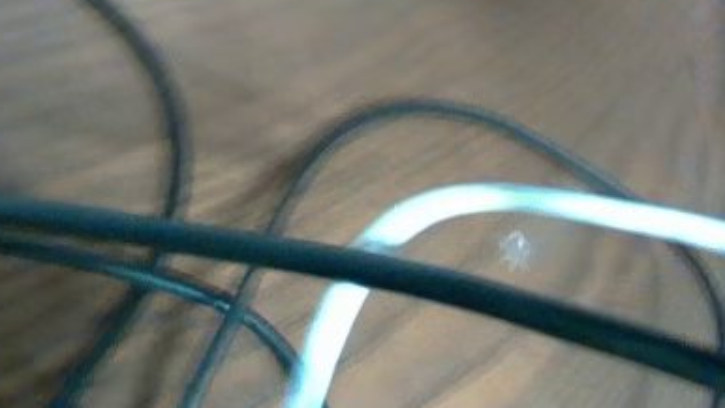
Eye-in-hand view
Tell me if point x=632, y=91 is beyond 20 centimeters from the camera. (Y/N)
Y
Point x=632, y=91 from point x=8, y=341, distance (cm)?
30.9
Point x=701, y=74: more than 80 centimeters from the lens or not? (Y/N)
N
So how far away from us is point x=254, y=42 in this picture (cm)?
19.9
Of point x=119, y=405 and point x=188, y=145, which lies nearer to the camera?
point x=119, y=405
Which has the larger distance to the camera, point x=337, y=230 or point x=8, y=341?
point x=337, y=230
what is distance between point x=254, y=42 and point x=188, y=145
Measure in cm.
4.7
